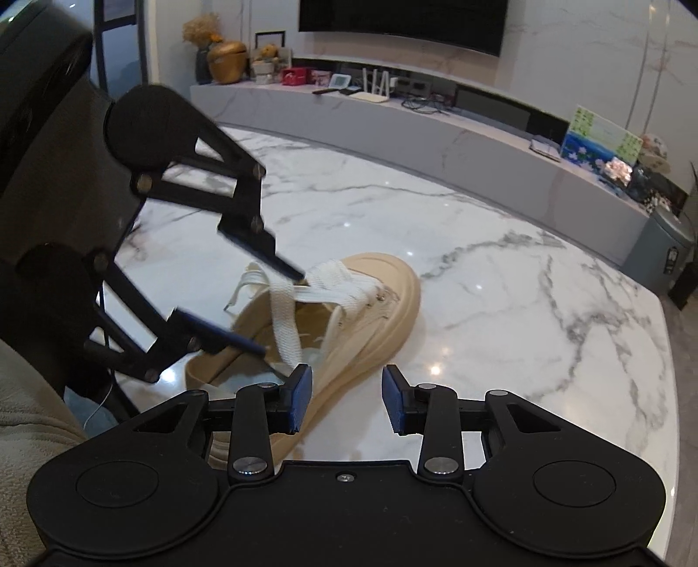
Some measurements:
| sensor-to-spot at pixel (292, 68) distance | 175.6 cm |
| range the spot at pixel (286, 498) to the spot at pixel (514, 66) | 175.5 cm |
| the spot at pixel (530, 131) depth value | 132.7 cm |
| less depth (the spot at pixel (286, 498) vs the spot at pixel (600, 141)) | The spot at pixel (286, 498) |
| point-to-point distance the spot at pixel (600, 141)–the spot at pixel (530, 131) | 38.5 cm |
